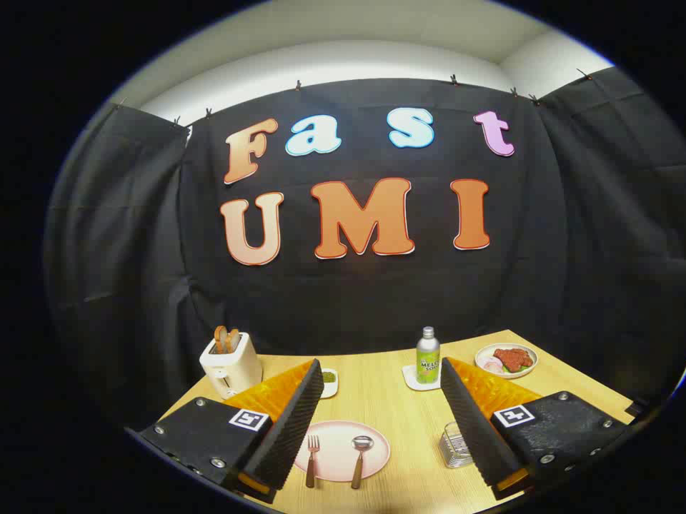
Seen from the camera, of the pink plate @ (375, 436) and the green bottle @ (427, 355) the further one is the green bottle.
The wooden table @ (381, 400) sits 19 inches from the camera.
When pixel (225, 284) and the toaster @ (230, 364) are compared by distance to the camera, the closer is the toaster @ (230, 364).
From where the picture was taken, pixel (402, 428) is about 14 inches away.
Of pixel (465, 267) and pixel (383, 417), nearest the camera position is pixel (383, 417).
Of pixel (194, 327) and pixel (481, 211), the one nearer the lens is pixel (481, 211).
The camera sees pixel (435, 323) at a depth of 31 inches.
